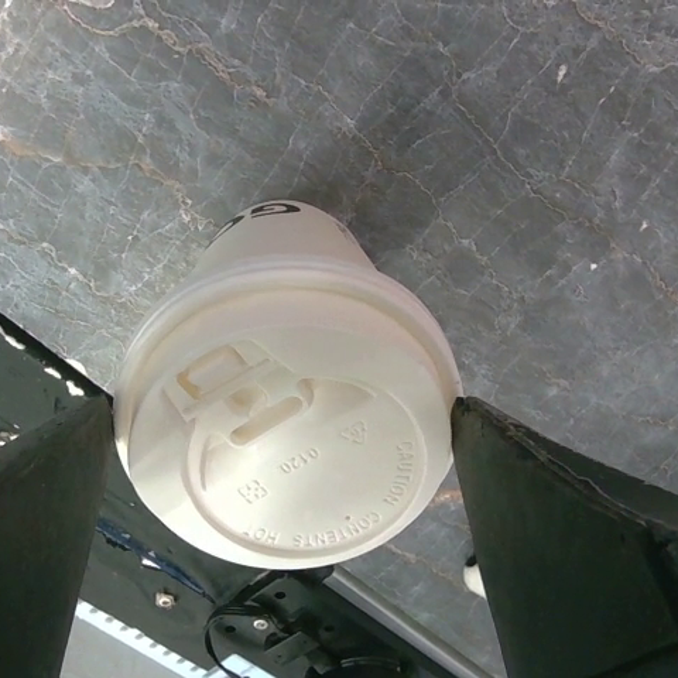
Question: I'd like to know the width of the takeout coffee.
Answer: My estimate is 8.1 centimetres.

Question: Tell me the distance between the takeout coffee near x=284, y=424 and the grey table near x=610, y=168.
Answer: Somewhere around 17.9 centimetres.

